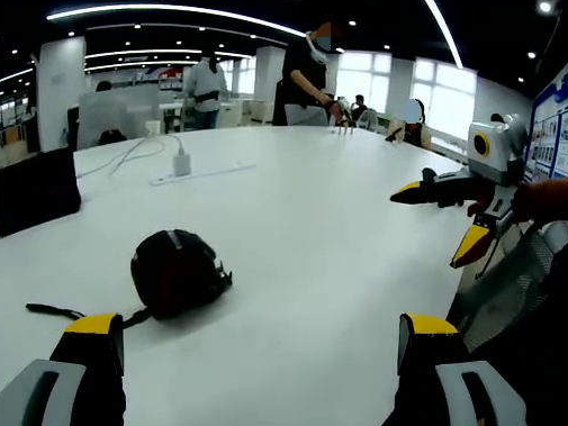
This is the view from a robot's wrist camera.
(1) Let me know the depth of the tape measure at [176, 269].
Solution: Close to 18.9 centimetres.
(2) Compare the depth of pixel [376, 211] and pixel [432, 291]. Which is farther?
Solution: That would be pixel [376, 211].
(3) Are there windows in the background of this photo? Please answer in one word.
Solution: Yes
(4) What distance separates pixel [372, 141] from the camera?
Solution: Pixel [372, 141] sits about 150.5 centimetres away.
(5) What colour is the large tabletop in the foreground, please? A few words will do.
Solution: It is white.
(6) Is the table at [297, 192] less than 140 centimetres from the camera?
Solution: Yes
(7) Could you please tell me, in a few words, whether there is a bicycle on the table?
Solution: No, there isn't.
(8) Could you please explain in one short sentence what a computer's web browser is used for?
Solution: A web browser is used to find and view pages on the internet.
